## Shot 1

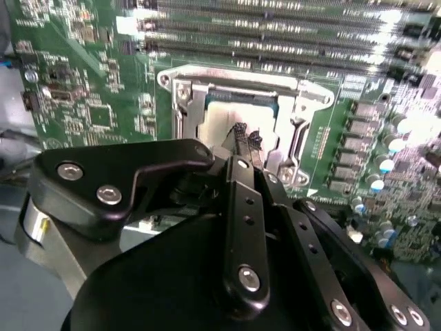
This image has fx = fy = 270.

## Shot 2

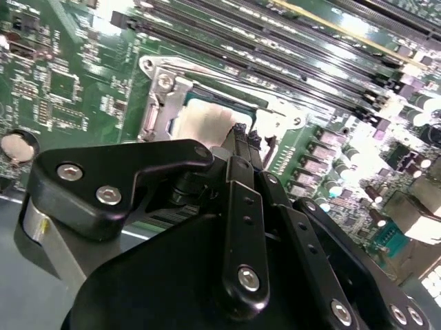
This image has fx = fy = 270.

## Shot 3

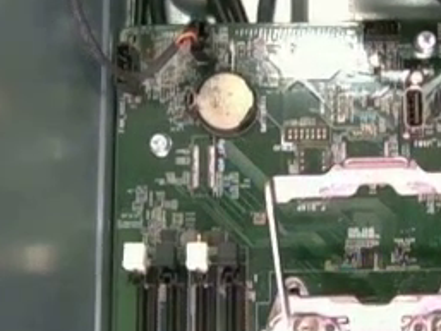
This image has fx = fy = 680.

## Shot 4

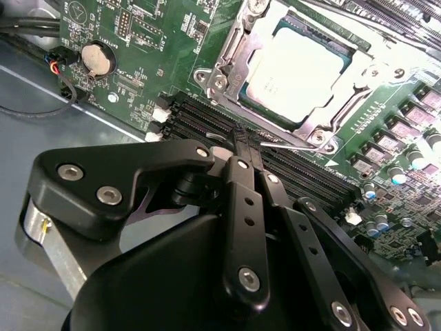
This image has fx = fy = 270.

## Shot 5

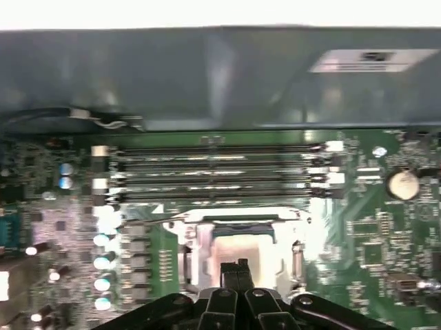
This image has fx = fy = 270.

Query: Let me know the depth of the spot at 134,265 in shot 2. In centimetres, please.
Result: 6.1
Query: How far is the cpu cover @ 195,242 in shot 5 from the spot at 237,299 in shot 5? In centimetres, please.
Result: 7.8
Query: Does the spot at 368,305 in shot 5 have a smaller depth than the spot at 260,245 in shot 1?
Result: Nope
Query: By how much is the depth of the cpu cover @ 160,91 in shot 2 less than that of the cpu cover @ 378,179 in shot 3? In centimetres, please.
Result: 6.9
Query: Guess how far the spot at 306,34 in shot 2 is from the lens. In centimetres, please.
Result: 14.4
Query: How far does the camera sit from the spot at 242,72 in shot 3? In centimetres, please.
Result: 24.9
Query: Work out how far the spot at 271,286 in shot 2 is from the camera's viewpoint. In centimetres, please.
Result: 7.2
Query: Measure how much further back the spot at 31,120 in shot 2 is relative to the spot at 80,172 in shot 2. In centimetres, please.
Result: 9.7
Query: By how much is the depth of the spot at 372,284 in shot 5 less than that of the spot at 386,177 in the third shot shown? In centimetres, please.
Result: 3.8
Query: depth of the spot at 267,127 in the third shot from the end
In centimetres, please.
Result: 24.3
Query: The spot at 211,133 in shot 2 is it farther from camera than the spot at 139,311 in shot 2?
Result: Yep
